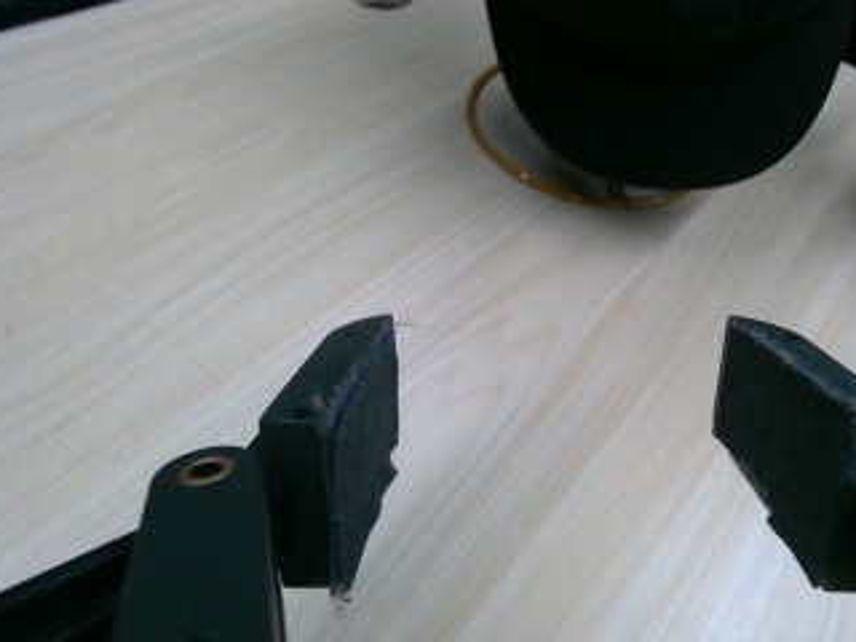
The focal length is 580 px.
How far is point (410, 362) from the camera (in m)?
0.250
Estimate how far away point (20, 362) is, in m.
0.221
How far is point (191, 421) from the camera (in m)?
0.219
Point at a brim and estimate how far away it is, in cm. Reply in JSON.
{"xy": [675, 113], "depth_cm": 26.1}
